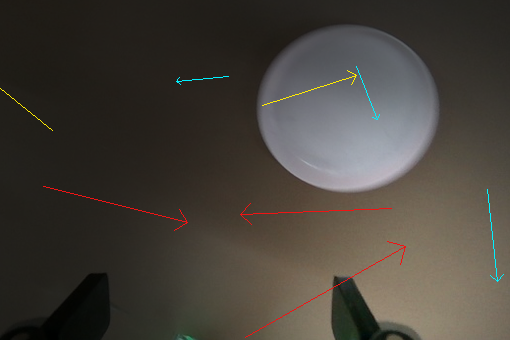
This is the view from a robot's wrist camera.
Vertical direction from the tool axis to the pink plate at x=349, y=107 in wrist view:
Up
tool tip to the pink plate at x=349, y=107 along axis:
26.5 centimeters
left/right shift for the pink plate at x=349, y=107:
Right by 12.4 centimeters
